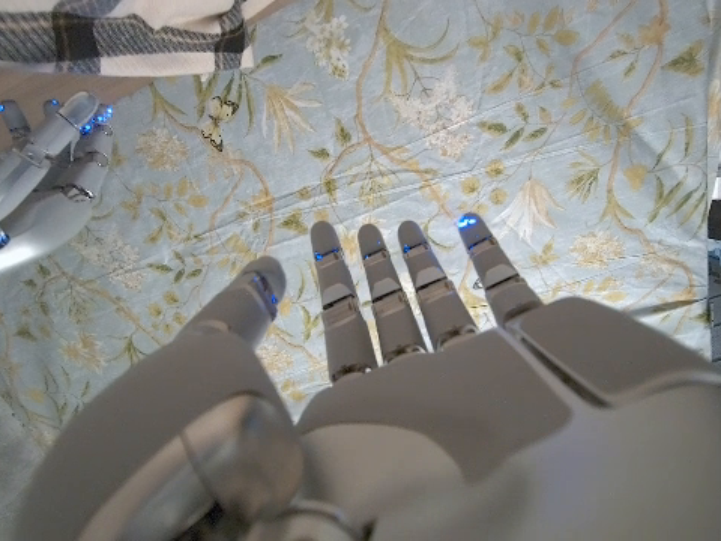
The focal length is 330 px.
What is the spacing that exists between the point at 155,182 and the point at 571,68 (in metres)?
0.748

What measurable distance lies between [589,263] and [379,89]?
0.483 m

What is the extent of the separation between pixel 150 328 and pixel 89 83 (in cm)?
43.8

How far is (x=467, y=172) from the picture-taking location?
1.932 feet

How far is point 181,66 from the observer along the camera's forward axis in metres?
0.400

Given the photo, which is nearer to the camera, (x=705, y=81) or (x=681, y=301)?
(x=705, y=81)

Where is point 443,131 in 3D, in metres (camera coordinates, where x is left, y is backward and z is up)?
(-0.144, -0.574, 0.219)

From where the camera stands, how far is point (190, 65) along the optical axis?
407 mm

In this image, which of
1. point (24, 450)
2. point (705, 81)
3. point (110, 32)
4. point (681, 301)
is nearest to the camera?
point (110, 32)

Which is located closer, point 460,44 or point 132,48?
point 132,48

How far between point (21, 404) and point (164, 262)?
1.840 feet

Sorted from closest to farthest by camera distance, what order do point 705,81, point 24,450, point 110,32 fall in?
point 110,32 < point 705,81 < point 24,450

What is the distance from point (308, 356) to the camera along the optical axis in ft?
2.388

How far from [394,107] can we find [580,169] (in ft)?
1.105

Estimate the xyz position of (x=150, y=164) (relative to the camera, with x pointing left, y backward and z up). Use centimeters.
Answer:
(38.6, -63.9, 17.9)

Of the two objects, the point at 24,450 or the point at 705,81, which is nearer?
the point at 705,81

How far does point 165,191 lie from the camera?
65.1cm

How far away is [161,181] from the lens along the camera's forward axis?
2.120ft

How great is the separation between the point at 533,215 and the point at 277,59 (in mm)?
509

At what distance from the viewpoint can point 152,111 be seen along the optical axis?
0.612 metres

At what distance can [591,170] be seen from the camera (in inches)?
22.38

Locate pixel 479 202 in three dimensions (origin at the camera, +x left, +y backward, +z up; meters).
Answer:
(-0.218, -0.602, 0.113)

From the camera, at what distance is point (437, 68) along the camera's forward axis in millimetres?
549
